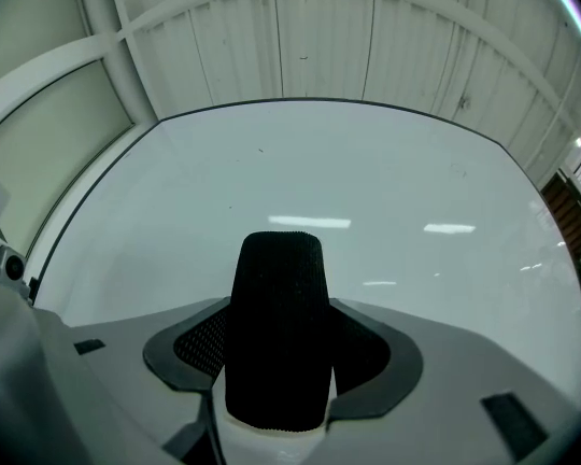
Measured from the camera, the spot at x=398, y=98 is 112.2 cm away.
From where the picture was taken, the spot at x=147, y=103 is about 133.7 cm away.
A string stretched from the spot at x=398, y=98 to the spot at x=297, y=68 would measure 101.5 cm.
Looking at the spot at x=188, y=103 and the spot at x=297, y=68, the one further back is the spot at x=188, y=103.
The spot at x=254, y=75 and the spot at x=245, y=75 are 8.6 cm apart.
